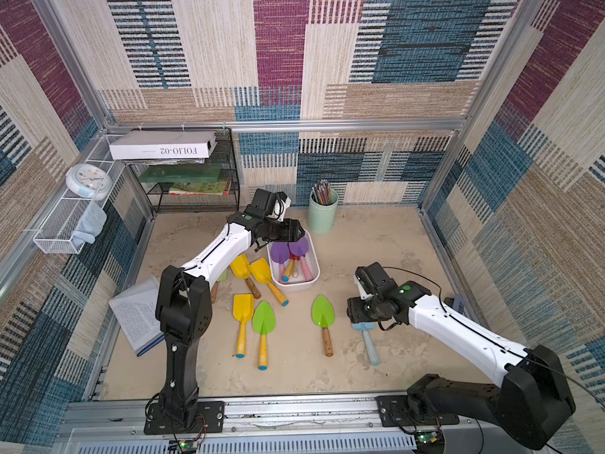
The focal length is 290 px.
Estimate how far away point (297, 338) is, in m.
0.881
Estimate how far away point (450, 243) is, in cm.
110.8
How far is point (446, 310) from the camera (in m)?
0.536
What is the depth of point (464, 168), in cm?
101.1
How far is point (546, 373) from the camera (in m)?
0.440
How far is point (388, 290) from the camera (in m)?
0.653
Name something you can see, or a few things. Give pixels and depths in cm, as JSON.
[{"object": "white plastic storage box", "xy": [314, 268], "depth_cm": 100.5}, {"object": "yellow scoop right side", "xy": [285, 278], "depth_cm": 95.7}, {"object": "green trowel yellow handle", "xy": [264, 320], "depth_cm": 91.8}, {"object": "mint green pencil cup", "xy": [321, 216], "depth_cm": 108.0}, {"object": "yellow scoop yellow handle", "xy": [243, 305], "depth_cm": 93.4}, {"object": "yellow scoop yellow handle", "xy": [261, 270], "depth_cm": 102.8}]
